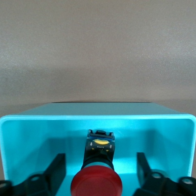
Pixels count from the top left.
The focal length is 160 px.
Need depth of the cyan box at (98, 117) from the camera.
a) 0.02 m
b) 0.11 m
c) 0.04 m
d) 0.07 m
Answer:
b)
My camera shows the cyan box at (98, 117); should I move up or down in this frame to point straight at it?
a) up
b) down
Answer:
a)
